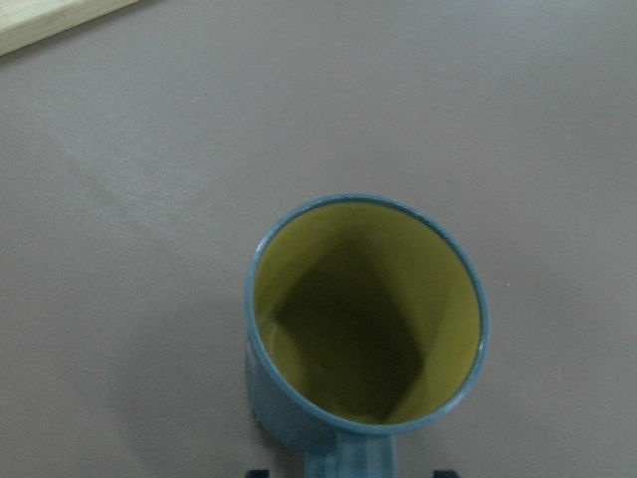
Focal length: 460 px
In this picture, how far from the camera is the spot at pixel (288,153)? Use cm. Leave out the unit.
30.2
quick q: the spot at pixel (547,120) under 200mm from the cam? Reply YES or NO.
NO
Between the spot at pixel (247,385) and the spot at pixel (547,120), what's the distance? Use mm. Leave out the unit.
304
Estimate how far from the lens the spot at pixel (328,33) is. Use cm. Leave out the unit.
37.3
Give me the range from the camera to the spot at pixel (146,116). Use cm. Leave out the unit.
29.8
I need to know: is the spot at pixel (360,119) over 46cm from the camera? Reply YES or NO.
NO
